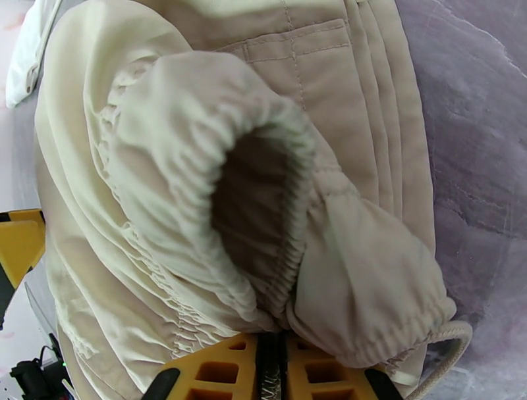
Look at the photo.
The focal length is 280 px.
> What's the left-right separation from the fingertips to the cloth at (205,260), in centimetres? Format: JSON Positive means right.
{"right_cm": -1.9}
> How much distance separates the camera from the cloth at (205,260), in centimetres? Format: JSON
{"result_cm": 6.9}
